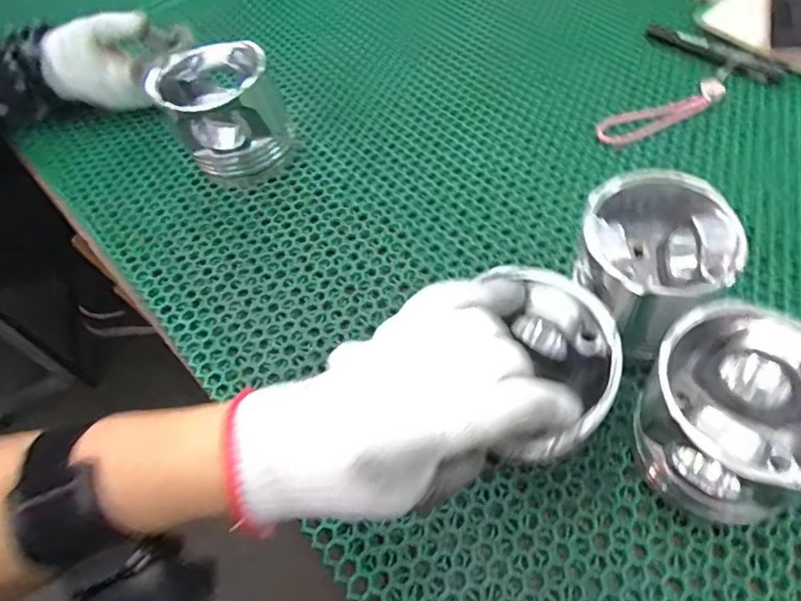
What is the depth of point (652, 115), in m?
0.491
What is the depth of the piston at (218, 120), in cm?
47.6
